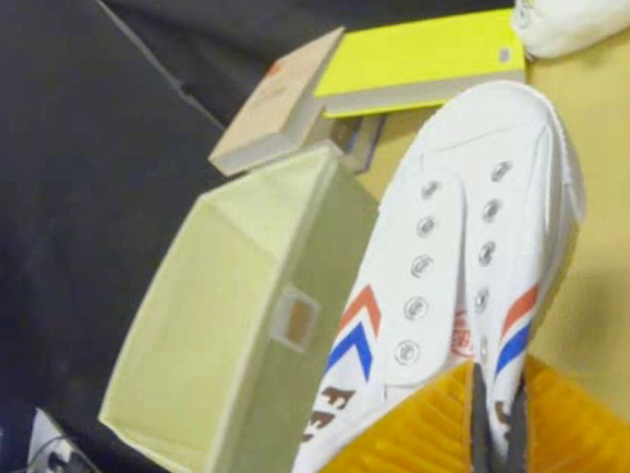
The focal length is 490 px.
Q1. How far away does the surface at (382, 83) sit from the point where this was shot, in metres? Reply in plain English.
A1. The camera sees the surface at (382, 83) at a depth of 0.565 m.

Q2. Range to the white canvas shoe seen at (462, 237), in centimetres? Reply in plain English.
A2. In this image, the depth of the white canvas shoe seen at (462, 237) is roughly 15.2 cm.

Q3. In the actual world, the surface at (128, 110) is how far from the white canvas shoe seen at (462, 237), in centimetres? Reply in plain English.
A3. The Euclidean distance from the surface at (128, 110) to the white canvas shoe seen at (462, 237) measures 109.1 cm.

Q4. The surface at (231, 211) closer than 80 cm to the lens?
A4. Yes

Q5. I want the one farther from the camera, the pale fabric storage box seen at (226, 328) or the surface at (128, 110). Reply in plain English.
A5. Ranking the pale fabric storage box seen at (226, 328) and the surface at (128, 110) by depth, the farther comes out as the surface at (128, 110).

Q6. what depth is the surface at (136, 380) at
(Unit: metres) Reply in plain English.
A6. The camera is separated from the surface at (136, 380) by 0.394 m.

